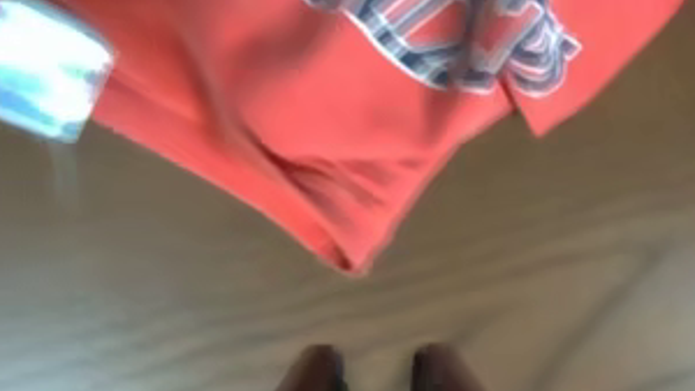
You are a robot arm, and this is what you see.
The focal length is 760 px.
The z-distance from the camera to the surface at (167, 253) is 9.4 in.
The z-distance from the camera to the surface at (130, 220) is 9.2 in.
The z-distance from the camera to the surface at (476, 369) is 11.6 in.
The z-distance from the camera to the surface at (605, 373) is 12.9 in.
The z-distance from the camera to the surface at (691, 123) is 13.8 in.
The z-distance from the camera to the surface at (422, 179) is 10.8 in.
